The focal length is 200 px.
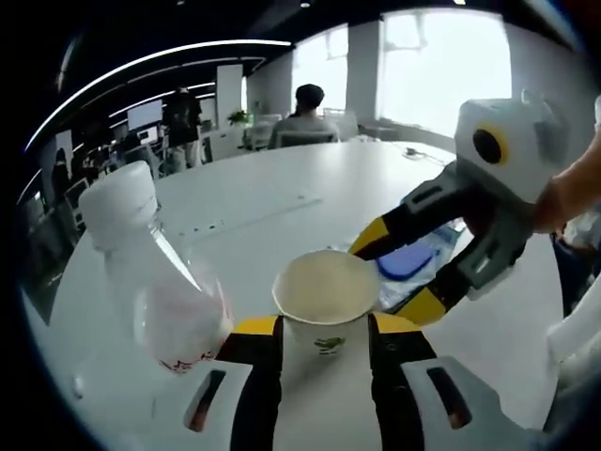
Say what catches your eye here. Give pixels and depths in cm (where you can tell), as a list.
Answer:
- clear plastic bottle [155, 282]
- white paper cup [324, 301]: 15.8 cm
- blue-and-white packet [413, 268]: 23.7 cm
- white table [254, 202]: 41.2 cm

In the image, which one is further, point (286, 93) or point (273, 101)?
point (273, 101)

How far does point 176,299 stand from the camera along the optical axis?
0.058 meters

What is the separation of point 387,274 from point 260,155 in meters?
0.767

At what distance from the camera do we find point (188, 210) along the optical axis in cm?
38.2

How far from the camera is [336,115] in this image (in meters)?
1.898

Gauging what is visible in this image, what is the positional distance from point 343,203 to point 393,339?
35.1cm

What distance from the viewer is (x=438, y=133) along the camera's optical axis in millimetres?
1760

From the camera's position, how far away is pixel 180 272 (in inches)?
2.48

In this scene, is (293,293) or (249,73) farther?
(249,73)

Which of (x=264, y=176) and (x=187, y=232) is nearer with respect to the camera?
(x=187, y=232)

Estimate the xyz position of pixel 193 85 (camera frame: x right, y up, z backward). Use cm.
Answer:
(-331.6, 382.2, -335.1)

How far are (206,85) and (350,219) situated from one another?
585.2 cm

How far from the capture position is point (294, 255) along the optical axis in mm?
276

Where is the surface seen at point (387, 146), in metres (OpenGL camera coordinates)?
(0.417, 0.534, -1.111)

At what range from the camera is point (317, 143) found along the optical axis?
122.2 centimetres

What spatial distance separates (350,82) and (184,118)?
2.360 metres

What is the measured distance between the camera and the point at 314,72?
2.932 meters
